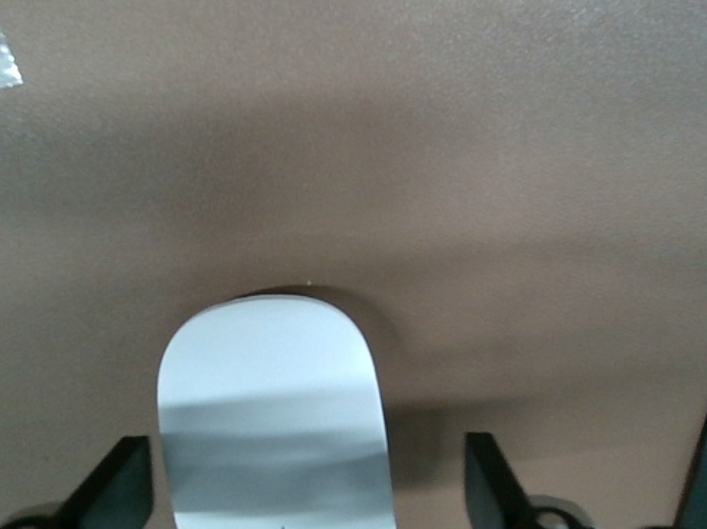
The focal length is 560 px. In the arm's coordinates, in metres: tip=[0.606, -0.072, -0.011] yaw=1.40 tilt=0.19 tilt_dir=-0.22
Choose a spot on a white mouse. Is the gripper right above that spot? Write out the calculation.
White mouse: at (278, 441)
Going straight down, the gripper lands at: (310, 447)
Error right in the picture ≈ -0.007 m
Error up in the picture ≈ 0.015 m
Picture right, in the arm's axes = (cos(yaw), sin(yaw)) = (cos(1.40), sin(1.40)) = (0.170, 0.985)
Picture up, in the arm's axes = (-sin(yaw), cos(yaw)) = (-0.985, 0.170)
Move = error right · picture right + error up · picture up = -0.007 · (0.170, 0.985) + 0.015 · (-0.985, 0.170) = (-0.016, -0.004) m
Target = tip + move = (0.606, -0.072) + (-0.016, -0.004) = (0.590, -0.076) m
Distance to move = √((-0.016)² + (-0.004)²) = 0.016 m
Lined up (within 0.02 m)? 0.016 < 0.02, so yes
